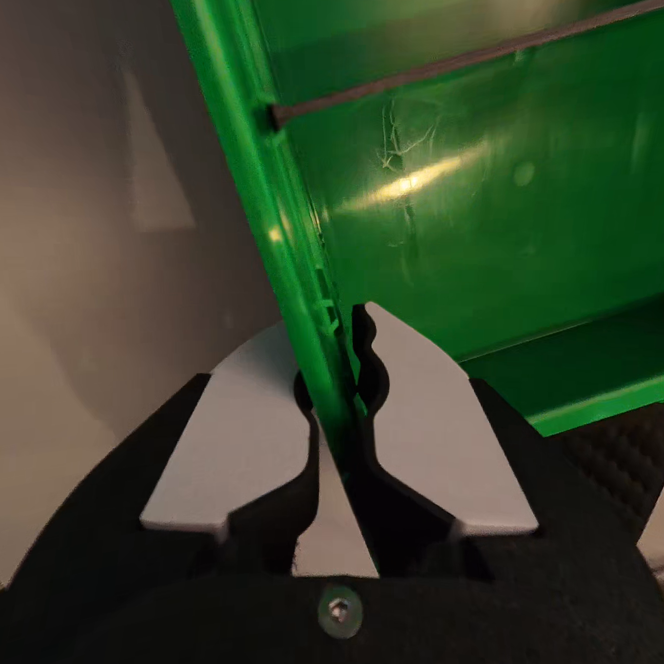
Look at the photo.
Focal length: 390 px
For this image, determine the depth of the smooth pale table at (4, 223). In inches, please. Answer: 6.0in
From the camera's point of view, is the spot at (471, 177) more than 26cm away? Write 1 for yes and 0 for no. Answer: 0
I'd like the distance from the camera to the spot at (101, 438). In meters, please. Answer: 0.201m
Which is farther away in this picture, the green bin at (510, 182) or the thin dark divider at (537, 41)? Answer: the green bin
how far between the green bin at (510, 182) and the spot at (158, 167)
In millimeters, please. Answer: 143mm
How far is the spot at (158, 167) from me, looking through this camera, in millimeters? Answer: 151mm
